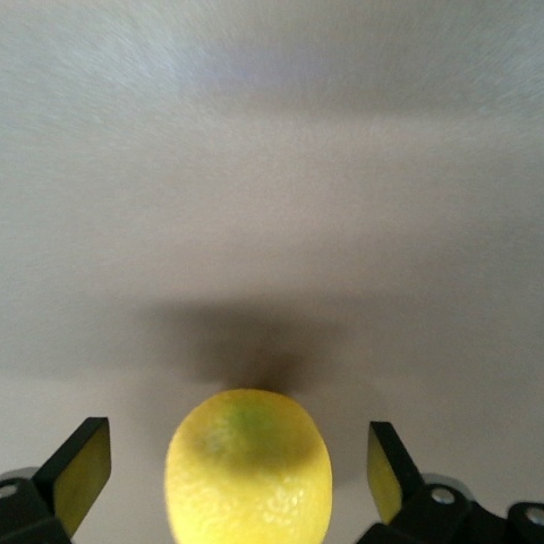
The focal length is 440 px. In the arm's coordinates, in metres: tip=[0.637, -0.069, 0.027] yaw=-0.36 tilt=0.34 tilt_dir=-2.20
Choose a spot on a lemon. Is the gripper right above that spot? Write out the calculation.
Lemon: at (248, 468)
Spot straight below the gripper: (240, 443)
Error right in the image ≈ 0.007 m
Error up in the image ≈ 0.012 m (measured in the arm's xy plane; from this camera angle, the point appears below the landing spot)
Image right, in the arm's axes = (cos(yaw), sin(yaw)) = (cos(-0.36), sin(-0.36)) = (0.936, -0.352)
Image up, in the arm's axes = (-sin(yaw), cos(yaw)) = (0.352, 0.936)
Move = error right · image right + error up · image up = 0.007 · (0.936, -0.352) + 0.012 · (0.352, 0.936) = (0.011, 0.009) m
Target = tip + move = (0.637, -0.069) + (0.011, 0.009) = (0.648, -0.060) m
Length of the move = √(0.011² + 0.009²) = 0.014 m
Lined up (within 0.02 m)? 0.014 < 0.02, so yes
